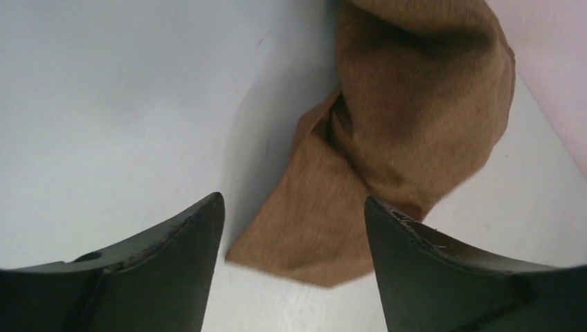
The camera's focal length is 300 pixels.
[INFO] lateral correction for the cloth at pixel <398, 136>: right
